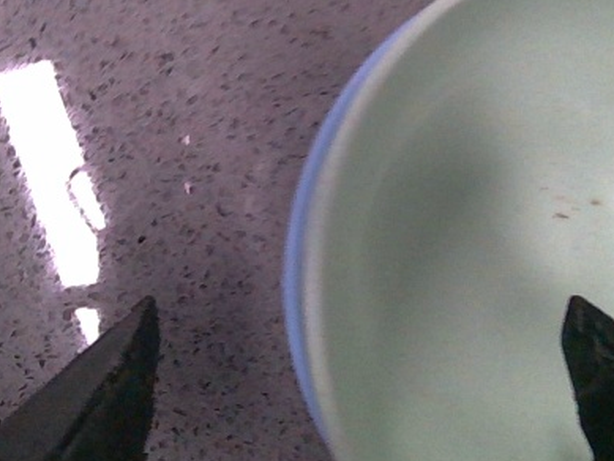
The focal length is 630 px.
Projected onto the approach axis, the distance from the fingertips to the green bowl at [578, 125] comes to 77 mm.
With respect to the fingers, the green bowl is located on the right.
